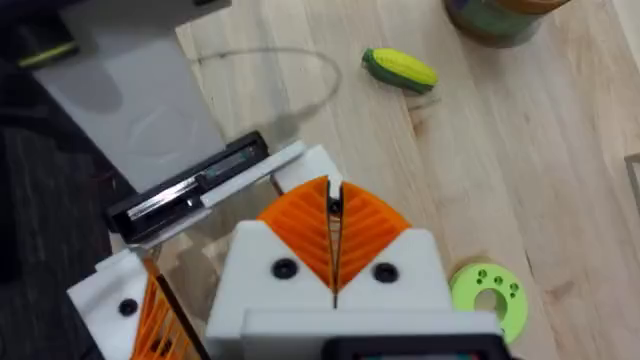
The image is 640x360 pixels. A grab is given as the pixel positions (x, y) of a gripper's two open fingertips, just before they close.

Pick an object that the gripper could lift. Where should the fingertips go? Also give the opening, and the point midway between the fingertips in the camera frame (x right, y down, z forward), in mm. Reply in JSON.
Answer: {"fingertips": [[388, 99], [406, 46]], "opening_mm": 73, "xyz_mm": [88, -123, 439]}

